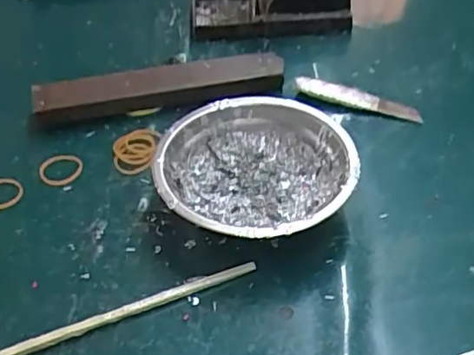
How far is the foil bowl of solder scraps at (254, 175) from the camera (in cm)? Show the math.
Endpoints: (150, 166), (360, 166)
Real size ≈ 13.8 cm
Size in the image = 360 − 150 = 210 px
Focal length ≈ 570 px
Distance = focal length × real size ÷ size in the image = 570 × 13.8 ÷ 210 = 37.5 cm
